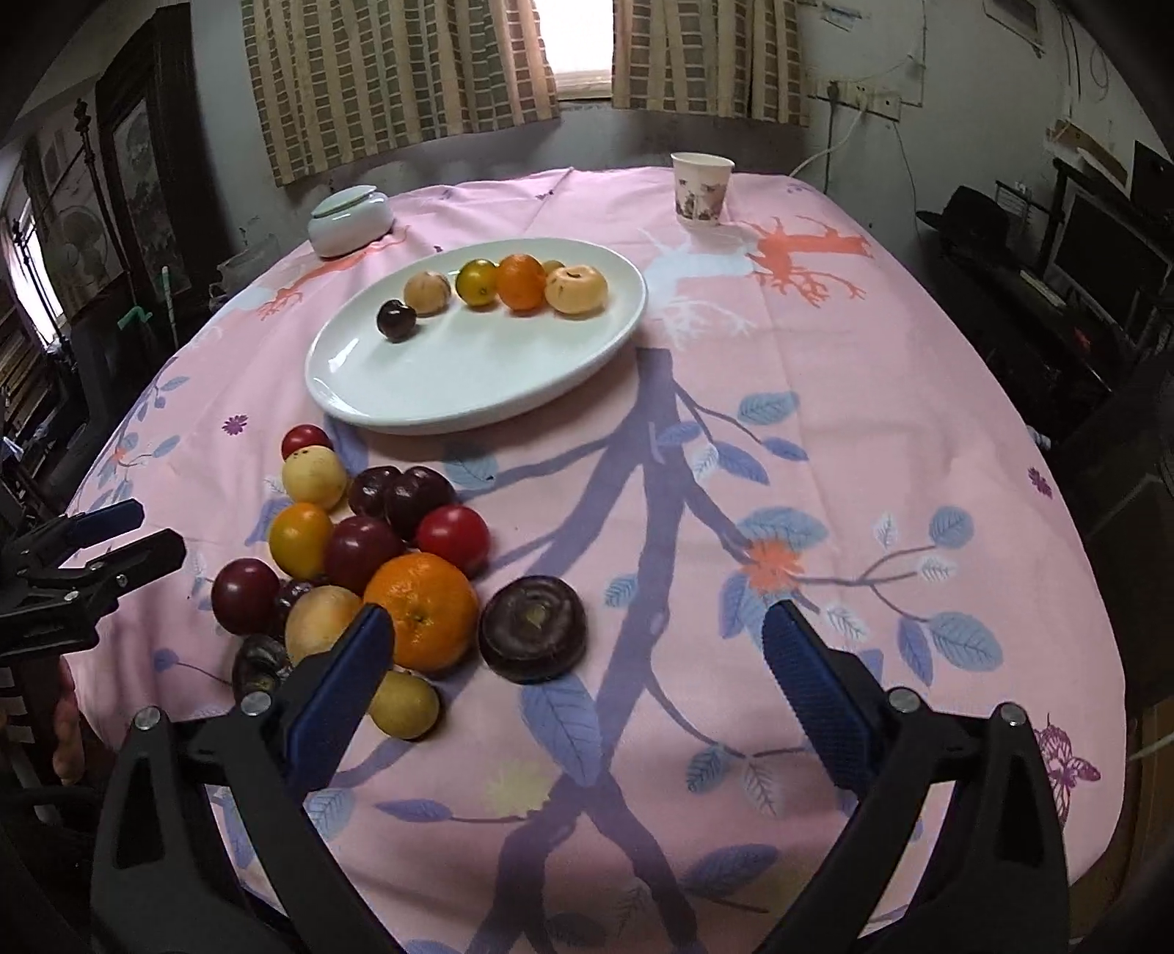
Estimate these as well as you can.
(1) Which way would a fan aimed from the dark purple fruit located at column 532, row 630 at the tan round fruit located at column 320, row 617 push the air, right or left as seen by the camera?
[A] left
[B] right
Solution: [A]
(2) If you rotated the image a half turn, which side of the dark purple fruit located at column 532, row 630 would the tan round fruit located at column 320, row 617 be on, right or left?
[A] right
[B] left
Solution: [A]
